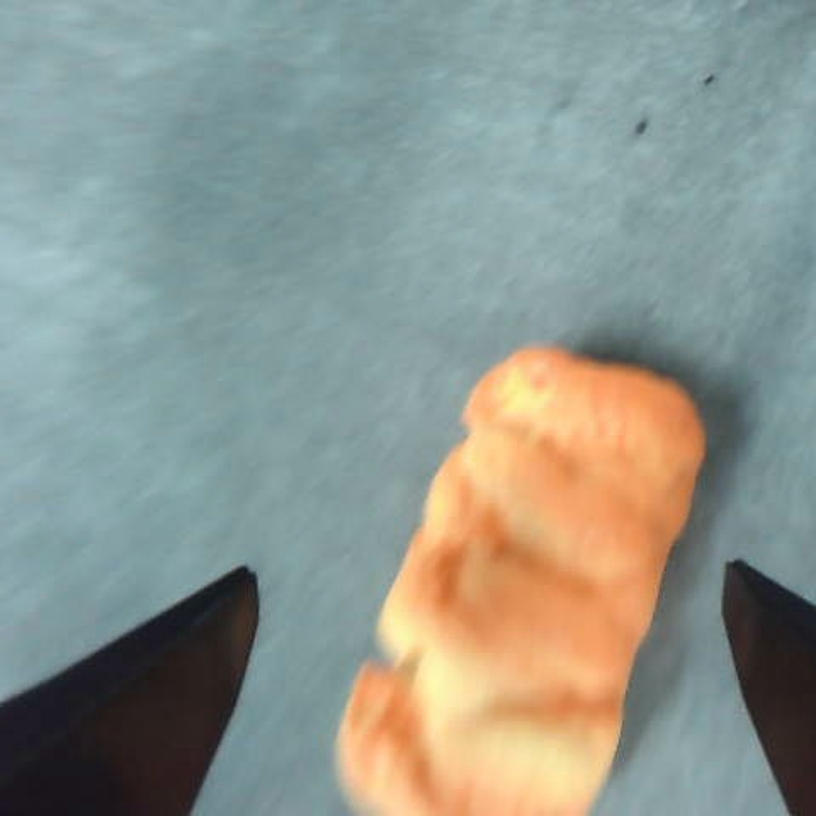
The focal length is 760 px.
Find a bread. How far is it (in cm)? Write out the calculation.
Position in the image: (526, 570)
Opposite edges: (404, 561), (644, 635)
Size in pixels = sqrt((644 - 404)^2 + (635 - 561)^2) = 251 px
Physical size: about 5.5 cm
Distance from the camera = focal length * physical size / size in pixels = 760 * 5.5 / 251 = 16.7 cm
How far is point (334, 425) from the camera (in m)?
0.217
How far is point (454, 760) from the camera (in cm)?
15.4
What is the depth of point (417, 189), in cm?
22.7
